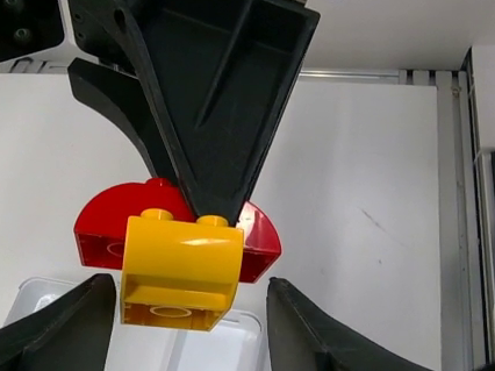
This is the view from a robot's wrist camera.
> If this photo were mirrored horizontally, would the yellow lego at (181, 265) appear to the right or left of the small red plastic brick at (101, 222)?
left
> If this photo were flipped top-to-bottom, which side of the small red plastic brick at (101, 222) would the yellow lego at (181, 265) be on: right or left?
right
